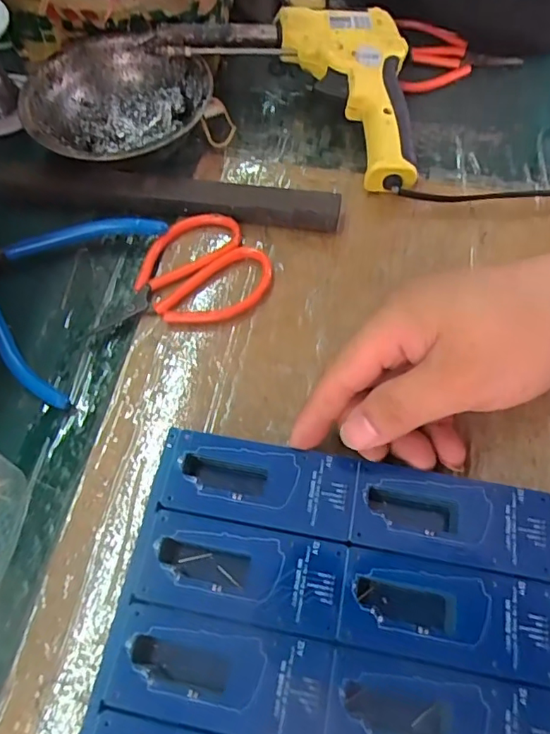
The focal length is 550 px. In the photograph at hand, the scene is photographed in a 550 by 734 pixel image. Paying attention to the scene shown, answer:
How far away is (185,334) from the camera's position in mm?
320

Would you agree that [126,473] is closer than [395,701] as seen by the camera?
No

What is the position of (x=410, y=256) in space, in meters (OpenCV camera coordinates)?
(0.085, -0.069, 0.343)

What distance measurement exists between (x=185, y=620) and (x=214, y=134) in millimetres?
322

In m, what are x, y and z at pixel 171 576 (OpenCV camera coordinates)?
(-0.046, 0.094, 0.244)

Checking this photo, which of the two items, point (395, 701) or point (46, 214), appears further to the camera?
point (46, 214)

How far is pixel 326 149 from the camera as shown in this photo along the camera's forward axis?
1.266 ft

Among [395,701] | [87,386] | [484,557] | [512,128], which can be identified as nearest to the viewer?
[395,701]

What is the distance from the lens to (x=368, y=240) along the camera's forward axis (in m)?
0.352

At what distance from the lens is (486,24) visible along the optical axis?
40.4 centimetres

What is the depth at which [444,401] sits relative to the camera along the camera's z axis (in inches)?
8.80

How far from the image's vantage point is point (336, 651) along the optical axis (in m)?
0.229

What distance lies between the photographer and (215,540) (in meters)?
0.252

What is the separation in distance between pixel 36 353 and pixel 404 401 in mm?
214

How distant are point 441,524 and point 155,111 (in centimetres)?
31.5

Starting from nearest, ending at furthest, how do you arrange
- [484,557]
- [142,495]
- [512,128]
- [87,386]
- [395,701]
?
[395,701], [484,557], [142,495], [87,386], [512,128]

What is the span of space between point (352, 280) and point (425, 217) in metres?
0.072

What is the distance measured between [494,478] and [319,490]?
9.5 cm

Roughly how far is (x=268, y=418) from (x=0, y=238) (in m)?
0.253

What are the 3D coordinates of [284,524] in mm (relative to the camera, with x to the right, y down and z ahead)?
(4, 73, 253)

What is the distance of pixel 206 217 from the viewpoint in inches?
13.76

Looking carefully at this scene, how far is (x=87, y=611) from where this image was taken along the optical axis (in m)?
0.255

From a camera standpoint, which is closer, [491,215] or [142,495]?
[142,495]
